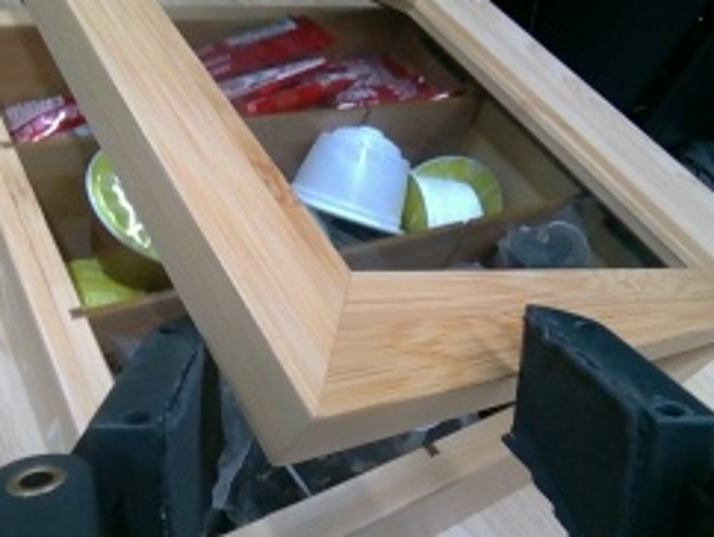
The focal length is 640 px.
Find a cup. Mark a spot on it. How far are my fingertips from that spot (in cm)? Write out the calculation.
Where the fingertips would meet: pixel (365, 347), depth ≈ 11.2 cm
Cup: pixel (352, 172), depth ≈ 23.9 cm
Ahead = object depth - fingertip depth = 23.9 - 11.2 = 12.7 cm
Right of the fingertips ≈ 0.5 cm
Down from the fingertips ≈ -5.8 cm
Straight-line distance = sqrt(ahead^2 + right^2 + down^2) = sqrt(12.7^2 + 0.5^2 + (-5.8)^2) = 14.0 cm
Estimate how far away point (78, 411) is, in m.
0.143
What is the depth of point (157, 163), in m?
0.119
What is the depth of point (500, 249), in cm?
23.8
